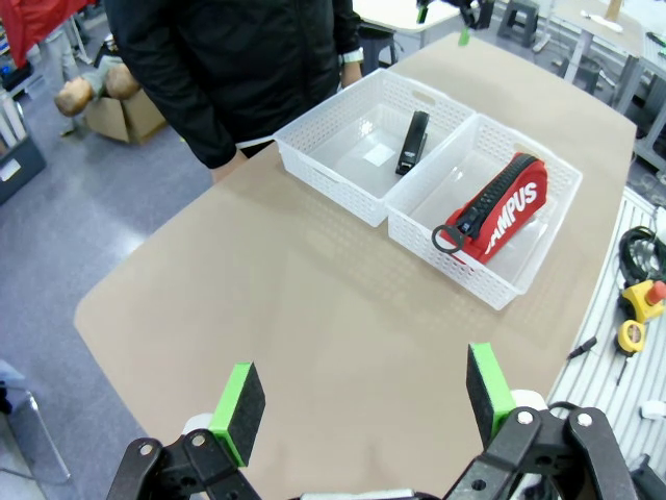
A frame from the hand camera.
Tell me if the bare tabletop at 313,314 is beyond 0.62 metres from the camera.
No
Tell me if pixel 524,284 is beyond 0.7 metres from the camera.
No
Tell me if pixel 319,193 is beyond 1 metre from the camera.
No
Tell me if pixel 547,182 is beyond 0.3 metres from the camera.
Yes
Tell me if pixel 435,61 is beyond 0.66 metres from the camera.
Yes
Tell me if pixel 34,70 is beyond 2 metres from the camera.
Yes
